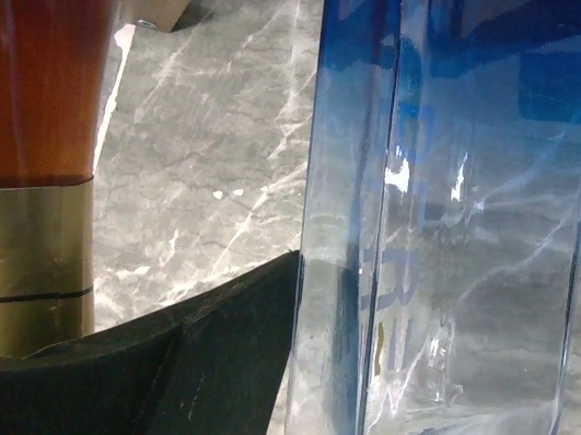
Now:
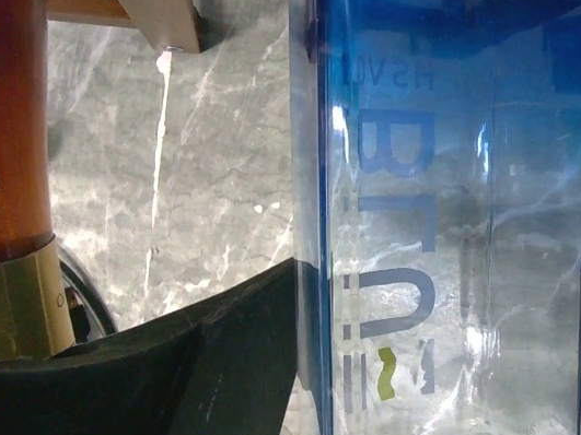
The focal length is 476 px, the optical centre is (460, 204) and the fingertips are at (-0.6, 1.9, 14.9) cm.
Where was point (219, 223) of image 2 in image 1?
[169, 207]
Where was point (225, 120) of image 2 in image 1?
[191, 103]
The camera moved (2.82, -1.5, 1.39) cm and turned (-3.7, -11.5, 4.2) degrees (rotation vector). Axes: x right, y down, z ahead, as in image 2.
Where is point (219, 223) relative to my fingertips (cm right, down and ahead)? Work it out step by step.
Match in image 1: (169, 207)
Lens distortion: small
With the camera's turn undone = (169, 207) rotated by (3.7, 11.5, -4.2) degrees = (287, 193)
Disparity in x = 287 - 219 = 68 px
Pixels from centre = 287 - 460 = -173 px
Depth = (focal length * move right - pixels from centre * move ahead) / disparity = (476 * 2.82 - (-173) * 1.39) / 68 = (1342.32 - (-240.47)) / 68 = 1582.79 / 68 = 23.3 cm
Right of the camera = (x - centre x) * depth / focal length = (219 - 460) * 23.3 / 476 = -11.8 cm
Down from the camera = (y - centre y) * depth / focal length = (223 - 204) * 23.3 / 476 = 0.9 cm
From the fingertips = (right, down, depth) - fingertips = (-11.8, 0.9, 23.3) - (-0.6, 1.9, 14.9) = (-11.2, -1.0, 8.4) cm
Would closing now pinch that exact spot? no
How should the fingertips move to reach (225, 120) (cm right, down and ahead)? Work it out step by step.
Match in image 1: (191, 103)
Lens distortion: small
With the camera's turn undone = (191, 103) rotated by (3.7, 11.5, -4.2) degrees = (296, 96)
Disparity in x = 296 - 225 = 71 px
Pixels from centre = 296 - 460 = -164 px
Depth = (focal length * move right - pixels from centre * move ahead) / disparity = (476 * 2.82 - (-164) * 1.39) / 71 = (1342.32 - (-227.96)) / 71 = 1570.28 / 71 = 22.1 cm
Right of the camera = (x - centre x) * depth / focal length = (225 - 460) * 22.1 / 476 = -10.9 cm
Down from the camera = (y - centre y) * depth / focal length = (120 - 204) * 22.1 / 476 = -3.9 cm
From the fingertips = (right, down, depth) - fingertips = (-10.9, -3.9, 22.1) - (-0.6, 1.9, 14.9) = (-10.3, -5.8, 7.2) cm
Would closing now pinch that exact spot? no
